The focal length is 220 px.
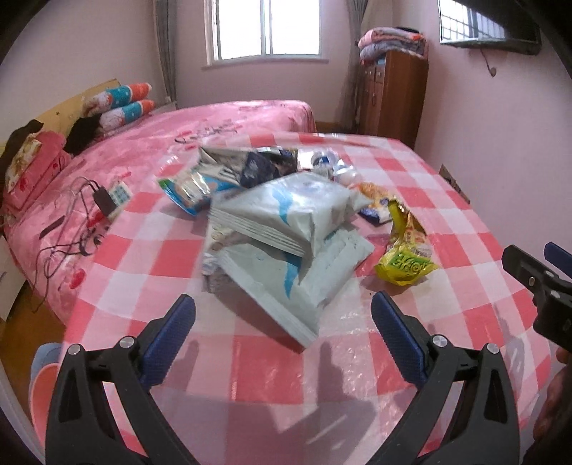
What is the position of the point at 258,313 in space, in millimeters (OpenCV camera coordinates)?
(-21, 69, 181)

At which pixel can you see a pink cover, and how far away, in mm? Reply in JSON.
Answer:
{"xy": [215, 125], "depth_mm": 946}

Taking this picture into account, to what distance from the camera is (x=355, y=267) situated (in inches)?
7.69

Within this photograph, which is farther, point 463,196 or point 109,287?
point 463,196

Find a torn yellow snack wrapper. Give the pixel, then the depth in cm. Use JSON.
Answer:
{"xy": [406, 250], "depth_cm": 18.0}

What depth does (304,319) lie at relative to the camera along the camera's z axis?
0.15 metres

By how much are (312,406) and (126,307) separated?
20.0 cm

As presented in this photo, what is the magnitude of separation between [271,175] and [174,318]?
18.1cm

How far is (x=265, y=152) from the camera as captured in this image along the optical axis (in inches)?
10.07

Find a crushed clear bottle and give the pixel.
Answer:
[324,161]

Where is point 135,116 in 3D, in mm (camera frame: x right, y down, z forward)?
(-1375, -1098, 1484)

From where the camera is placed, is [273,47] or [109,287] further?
[273,47]

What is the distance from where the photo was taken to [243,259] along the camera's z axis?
163 mm

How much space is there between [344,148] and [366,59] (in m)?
1.63

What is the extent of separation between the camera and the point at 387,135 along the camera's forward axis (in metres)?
1.31

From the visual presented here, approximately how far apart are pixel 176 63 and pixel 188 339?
324.1 cm

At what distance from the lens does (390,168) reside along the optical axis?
37.2 cm

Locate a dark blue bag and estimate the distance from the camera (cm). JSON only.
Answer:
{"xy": [257, 166], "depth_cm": 20.6}

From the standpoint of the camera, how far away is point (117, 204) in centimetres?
45.6

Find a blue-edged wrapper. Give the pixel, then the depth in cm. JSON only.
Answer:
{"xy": [186, 188], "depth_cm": 27.1}

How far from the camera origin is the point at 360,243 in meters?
0.22

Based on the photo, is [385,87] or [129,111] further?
[129,111]
